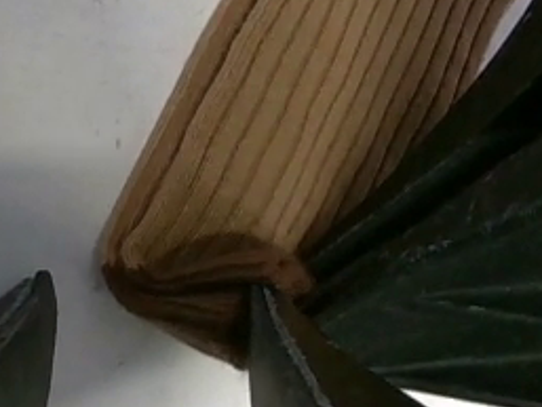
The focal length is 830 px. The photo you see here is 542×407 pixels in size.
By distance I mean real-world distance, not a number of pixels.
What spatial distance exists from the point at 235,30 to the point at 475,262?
63mm

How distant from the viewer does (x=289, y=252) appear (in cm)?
17.7

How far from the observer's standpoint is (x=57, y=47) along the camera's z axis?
0.452 ft

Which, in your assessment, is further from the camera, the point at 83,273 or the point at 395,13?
the point at 395,13

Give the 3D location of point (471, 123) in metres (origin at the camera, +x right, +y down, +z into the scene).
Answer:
(0.037, -0.015, 0.161)

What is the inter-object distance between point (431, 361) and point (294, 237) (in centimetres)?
3.8

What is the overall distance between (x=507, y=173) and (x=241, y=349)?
0.064m

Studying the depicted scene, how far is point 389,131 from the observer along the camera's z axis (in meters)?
0.189

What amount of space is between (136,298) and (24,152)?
0.123 ft

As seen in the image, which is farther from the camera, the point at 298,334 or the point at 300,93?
the point at 300,93

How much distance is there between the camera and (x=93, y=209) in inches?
6.00

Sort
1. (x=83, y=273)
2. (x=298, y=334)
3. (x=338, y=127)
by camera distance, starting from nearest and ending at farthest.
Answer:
(x=298, y=334)
(x=83, y=273)
(x=338, y=127)

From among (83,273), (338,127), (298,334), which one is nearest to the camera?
(298,334)

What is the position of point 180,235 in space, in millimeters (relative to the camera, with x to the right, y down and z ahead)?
(-18, 6, 162)

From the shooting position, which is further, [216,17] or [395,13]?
[395,13]

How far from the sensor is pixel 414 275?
158mm

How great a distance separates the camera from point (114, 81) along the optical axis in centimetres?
14.7

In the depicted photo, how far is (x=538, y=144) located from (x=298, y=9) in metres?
0.054

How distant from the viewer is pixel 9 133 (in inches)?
5.36

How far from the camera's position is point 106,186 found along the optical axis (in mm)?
153

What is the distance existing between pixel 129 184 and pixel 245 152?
0.025m

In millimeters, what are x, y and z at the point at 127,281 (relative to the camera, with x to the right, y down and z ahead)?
(-28, 15, 158)

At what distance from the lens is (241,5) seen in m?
0.161
